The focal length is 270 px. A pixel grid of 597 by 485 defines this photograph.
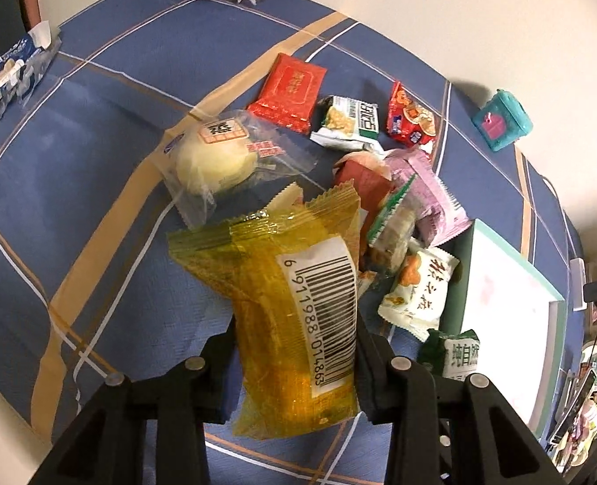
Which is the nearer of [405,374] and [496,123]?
[405,374]

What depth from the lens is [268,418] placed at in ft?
0.295

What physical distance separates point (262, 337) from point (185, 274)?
0.113 meters

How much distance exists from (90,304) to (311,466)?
0.201 meters

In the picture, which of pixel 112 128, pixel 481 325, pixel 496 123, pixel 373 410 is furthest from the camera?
pixel 496 123

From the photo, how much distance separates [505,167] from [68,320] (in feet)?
1.918

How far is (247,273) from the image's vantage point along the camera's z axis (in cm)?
8.3

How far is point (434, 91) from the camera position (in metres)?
0.342

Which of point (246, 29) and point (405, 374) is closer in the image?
point (405, 374)

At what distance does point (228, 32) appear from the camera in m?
0.261

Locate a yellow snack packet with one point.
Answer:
(291, 316)

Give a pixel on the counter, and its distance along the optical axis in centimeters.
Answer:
(75,152), 16.9 centimeters

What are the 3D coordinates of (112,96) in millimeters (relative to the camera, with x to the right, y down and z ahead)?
(-185, -145, 194)

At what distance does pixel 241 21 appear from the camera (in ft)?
0.905

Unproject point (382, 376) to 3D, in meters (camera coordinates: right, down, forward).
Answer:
(0.026, 0.041, 0.073)

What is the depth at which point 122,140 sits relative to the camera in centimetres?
18.5

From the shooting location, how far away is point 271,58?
261 mm

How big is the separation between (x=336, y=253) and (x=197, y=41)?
31.9 cm

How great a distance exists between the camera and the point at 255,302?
0.081 m
